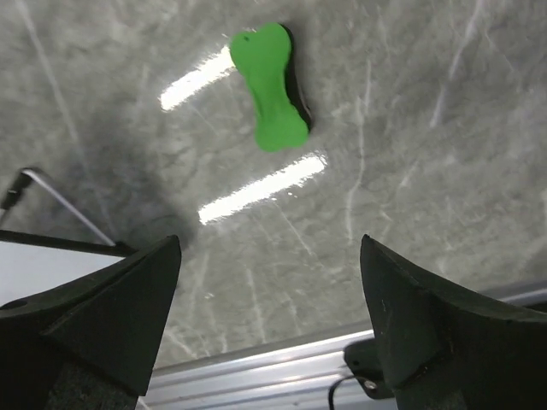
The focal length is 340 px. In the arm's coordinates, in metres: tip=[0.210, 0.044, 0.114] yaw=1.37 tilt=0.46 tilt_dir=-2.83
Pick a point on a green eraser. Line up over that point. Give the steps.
Green eraser: at (262, 53)
Going straight down, the gripper lands at: (309, 163)
Gap right in the image ≈ -0.026 m
Gap up in the image ≈ 0.073 m
Image right, in the arm's axes = (cos(yaw), sin(yaw)) = (cos(1.37), sin(1.37)) = (0.199, 0.980)
Image up, in the arm's axes = (-sin(yaw), cos(yaw)) = (-0.980, 0.199)
Move = gap right * image right + gap up * image up = -0.026 * (0.199, 0.980) + 0.073 * (-0.980, 0.199) = (-0.077, -0.011) m
Target = tip + move = (0.210, 0.044) + (-0.077, -0.011) = (0.133, 0.033) m
Distance to move = sqrt((-0.077)^2 + (-0.011)^2) = 0.078 m
Lined up before the move (within 0.02 m)? 0.078 >= 0.02, so no
